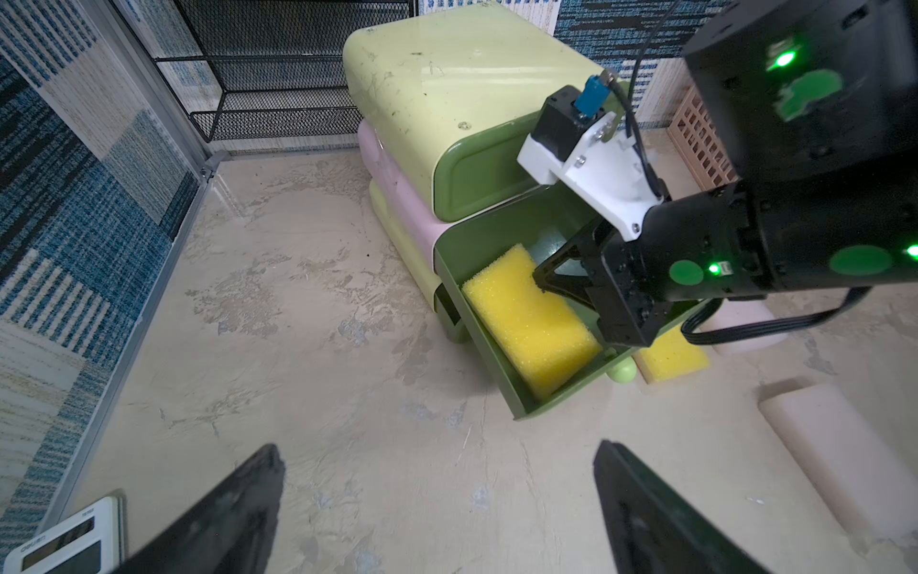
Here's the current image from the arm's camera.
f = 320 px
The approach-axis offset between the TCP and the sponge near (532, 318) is 7.2 inches.
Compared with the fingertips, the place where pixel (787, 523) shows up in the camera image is lower.
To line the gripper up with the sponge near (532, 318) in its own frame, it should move 3.1 inches to the right and 2.9 inches down.
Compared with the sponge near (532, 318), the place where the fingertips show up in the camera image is lower.
